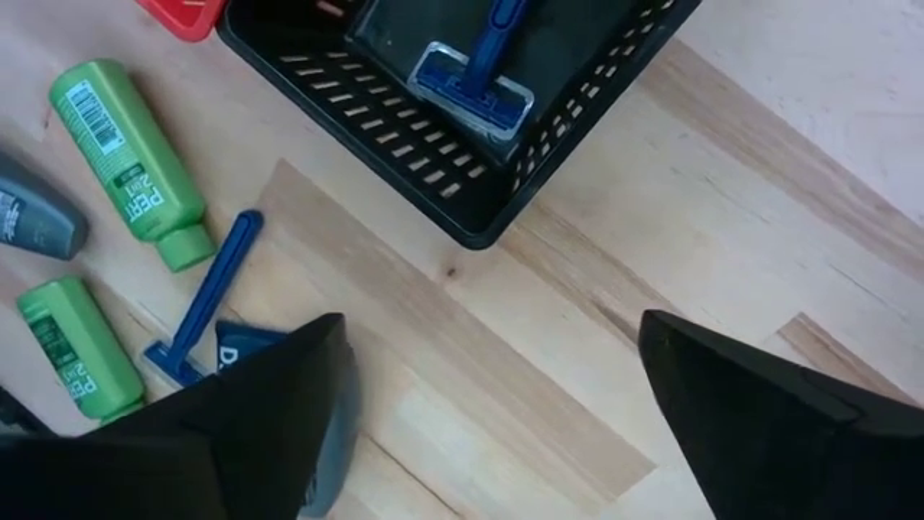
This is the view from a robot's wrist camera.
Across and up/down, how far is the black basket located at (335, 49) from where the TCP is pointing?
5.8 centimetres left; 6.7 centimetres up
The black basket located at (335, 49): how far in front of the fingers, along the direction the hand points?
9.8 centimetres
